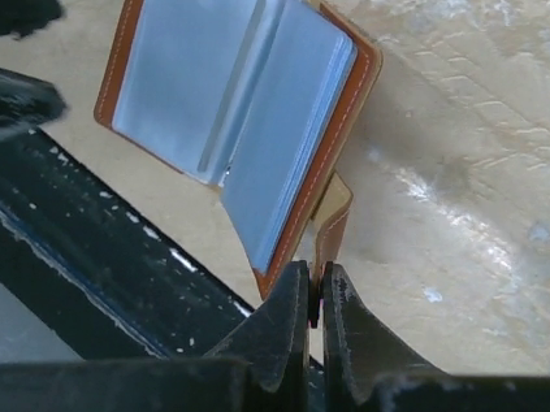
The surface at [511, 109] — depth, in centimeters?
18.7 centimeters
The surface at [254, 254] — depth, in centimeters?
20.0 centimeters
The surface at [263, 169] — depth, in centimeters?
20.1 centimeters
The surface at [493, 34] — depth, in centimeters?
18.3 centimeters
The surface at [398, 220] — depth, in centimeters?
22.0 centimeters
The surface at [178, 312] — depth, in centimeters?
28.7 centimeters
